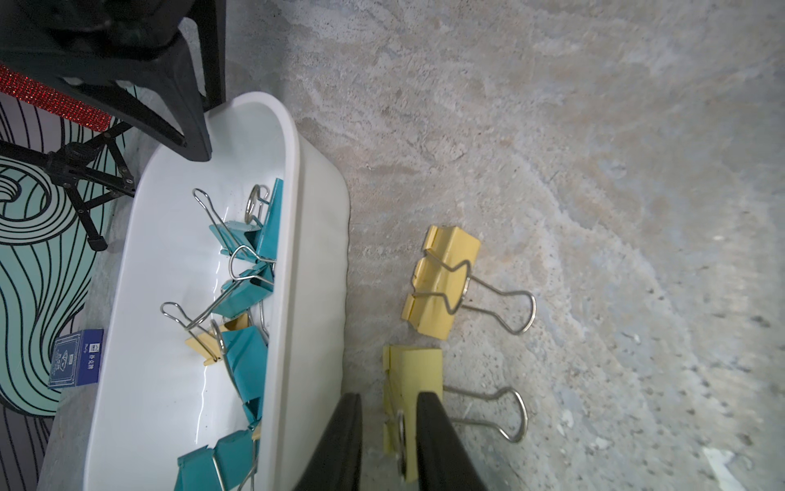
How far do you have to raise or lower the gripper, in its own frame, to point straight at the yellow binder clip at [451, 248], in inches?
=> The up/down offset of the yellow binder clip at [451, 248] from the tool axis, in gripper coordinates, is 1.2in up.
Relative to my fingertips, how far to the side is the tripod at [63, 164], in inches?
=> For the tripod at [63, 164]: 13.3in to the left.
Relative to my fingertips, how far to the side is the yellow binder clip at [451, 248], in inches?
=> For the yellow binder clip at [451, 248]: 1.2in to the right.
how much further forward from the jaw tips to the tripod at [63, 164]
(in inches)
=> I'd say 9.1in.
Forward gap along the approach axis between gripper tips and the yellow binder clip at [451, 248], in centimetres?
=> 5.5cm from the fingertips.
